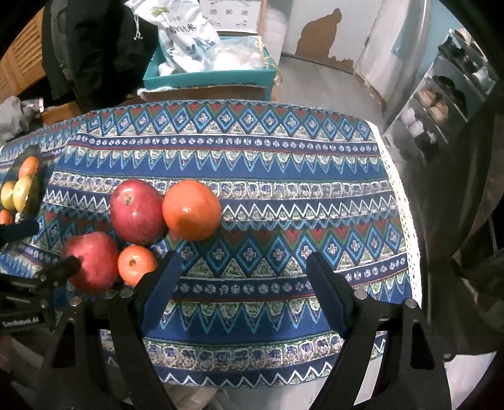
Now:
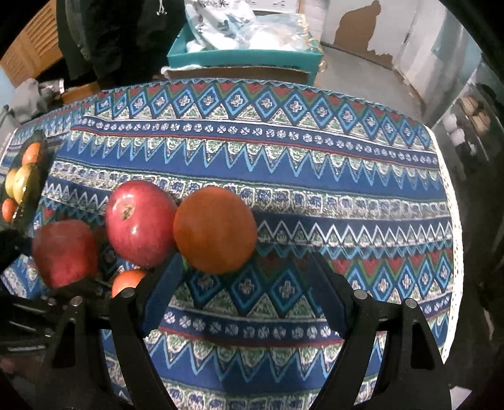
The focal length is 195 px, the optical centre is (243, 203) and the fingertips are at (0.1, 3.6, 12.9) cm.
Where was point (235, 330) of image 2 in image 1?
[213, 289]
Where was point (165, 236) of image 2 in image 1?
[157, 218]
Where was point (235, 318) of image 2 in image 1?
[211, 279]
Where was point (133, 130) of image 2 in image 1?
[121, 144]
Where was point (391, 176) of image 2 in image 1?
[331, 164]
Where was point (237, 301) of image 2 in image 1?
[212, 266]
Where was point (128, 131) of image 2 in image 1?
[117, 146]
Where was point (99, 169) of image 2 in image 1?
[95, 176]
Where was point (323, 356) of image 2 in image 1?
[289, 309]
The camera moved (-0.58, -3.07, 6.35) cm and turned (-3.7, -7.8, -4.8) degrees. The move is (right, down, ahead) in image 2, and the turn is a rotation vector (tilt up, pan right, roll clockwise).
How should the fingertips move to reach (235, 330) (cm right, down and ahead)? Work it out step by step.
In image 1: (213, 289)
Lens distortion: too large to triangulate
Depth by eye ~ 14.3 cm
Right of the camera ~ -0.7 cm
Down from the camera ~ 11.0 cm
From the fingertips = (right, down, depth) - fingertips = (-0.7, 11.0, 14.3) - (0.1, 3.6, 12.9) = (-0.8, 7.4, 1.4) cm
Would the fingertips close on that exact spot? no
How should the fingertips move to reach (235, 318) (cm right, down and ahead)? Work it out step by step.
In image 1: (211, 279)
Lens distortion: too large to triangulate
Depth by eye ~ 14.9 cm
Right of the camera ~ -0.8 cm
Down from the camera ~ 9.9 cm
From the fingertips = (right, down, depth) - fingertips = (-0.8, 9.9, 14.9) - (0.1, 3.6, 12.9) = (-0.9, 6.3, 2.0) cm
Would the fingertips close on that exact spot? no
